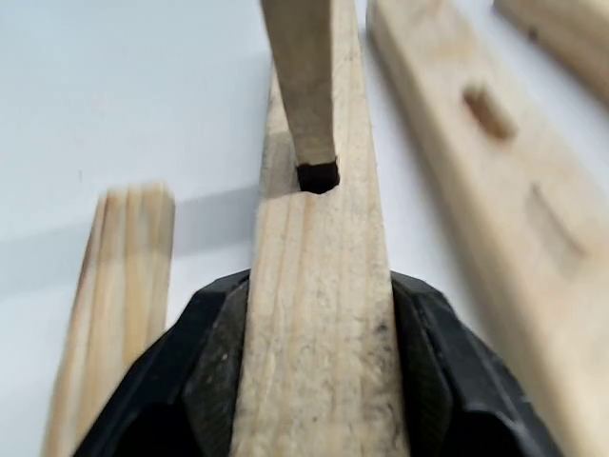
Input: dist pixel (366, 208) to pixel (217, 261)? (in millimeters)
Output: About 62 mm
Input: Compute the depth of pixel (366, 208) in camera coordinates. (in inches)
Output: About 4 in
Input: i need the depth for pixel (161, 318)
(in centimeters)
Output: About 10 cm
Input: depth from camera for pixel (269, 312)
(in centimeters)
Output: About 8 cm
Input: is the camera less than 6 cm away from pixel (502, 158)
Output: No
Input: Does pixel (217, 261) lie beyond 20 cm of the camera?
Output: No
